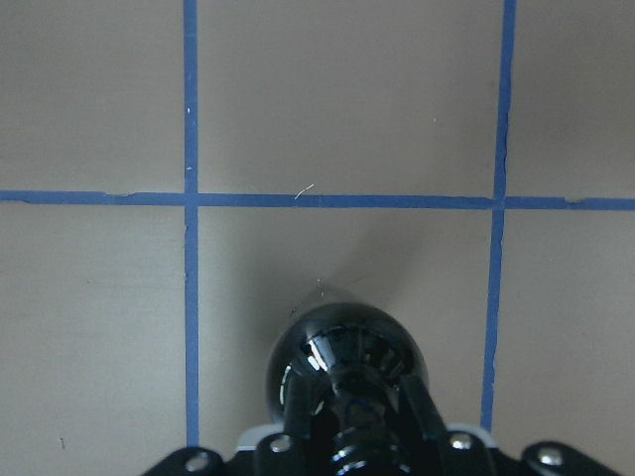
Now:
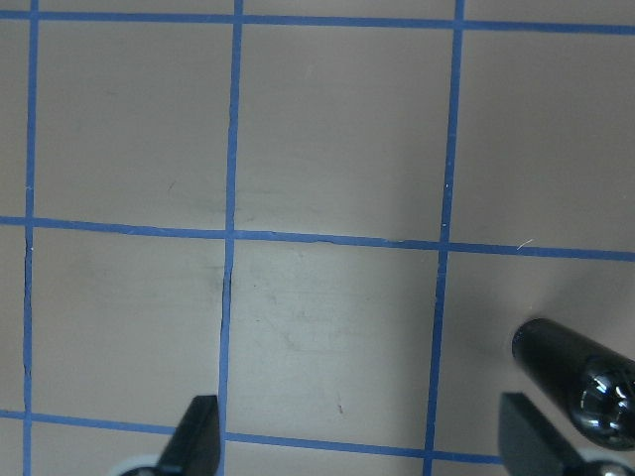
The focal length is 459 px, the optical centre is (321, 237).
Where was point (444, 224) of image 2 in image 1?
[188, 168]
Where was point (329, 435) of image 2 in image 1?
out of view
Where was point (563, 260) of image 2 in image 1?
[355, 210]
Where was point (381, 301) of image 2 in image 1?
[108, 284]
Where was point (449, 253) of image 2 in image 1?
[200, 209]
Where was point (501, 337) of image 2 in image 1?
[281, 322]
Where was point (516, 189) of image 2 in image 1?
[285, 115]
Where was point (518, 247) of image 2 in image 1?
[295, 196]
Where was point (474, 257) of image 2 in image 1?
[235, 212]
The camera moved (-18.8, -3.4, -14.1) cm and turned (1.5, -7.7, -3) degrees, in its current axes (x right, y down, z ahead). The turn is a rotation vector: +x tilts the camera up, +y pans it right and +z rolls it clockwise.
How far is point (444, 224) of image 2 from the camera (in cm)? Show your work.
Same point in image 1: (188, 168)
Lens distortion: small
Without the rotation = (188, 168) rotated by (-1.5, 7.7, 3) degrees = (256, 177)
Disparity in x = 256 - 444 = -188 px
Pixels from centre = 256 - 321 = -65 px
Depth = (focal length * move right - pixels from centre * move ahead) / disparity = (459 * (-18.8) - (-65) * (-14.1)) / (-188) = (-8629.2 - 916.5) / (-188) = -9545.7 / (-188) = 50.8 cm
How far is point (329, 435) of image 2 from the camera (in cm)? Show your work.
Same point in image 1: out of view, so can't triangulate
Estimated depth ~ 53.3 cm
